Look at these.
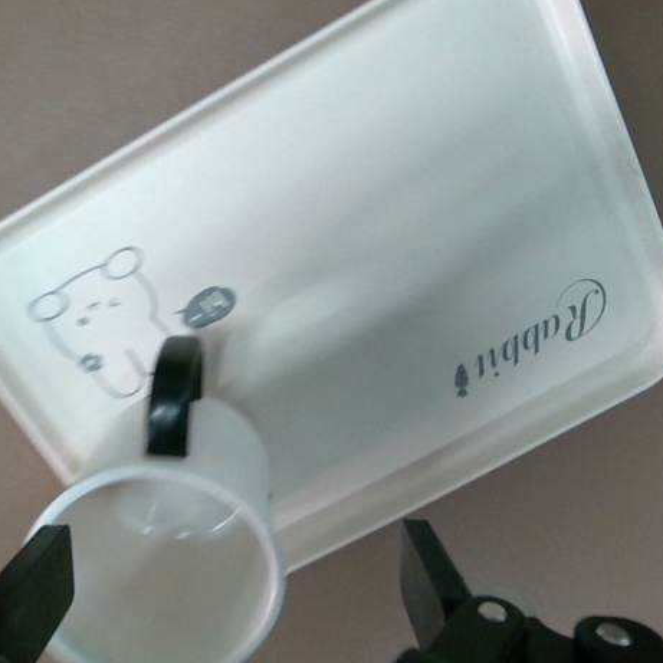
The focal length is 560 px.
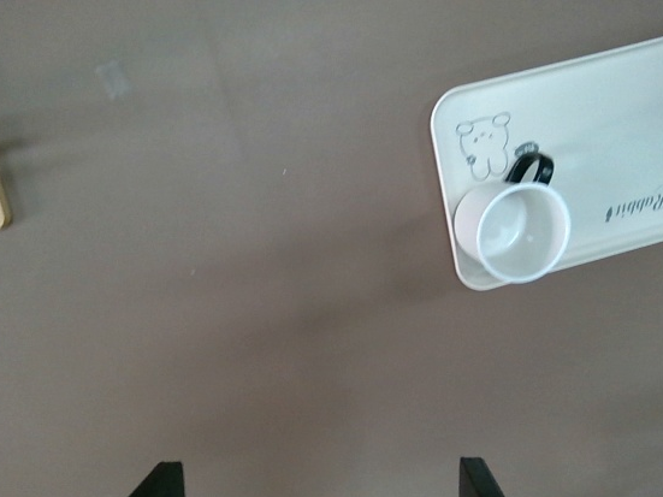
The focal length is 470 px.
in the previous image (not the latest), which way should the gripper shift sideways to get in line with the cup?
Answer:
left
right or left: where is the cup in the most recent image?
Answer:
right
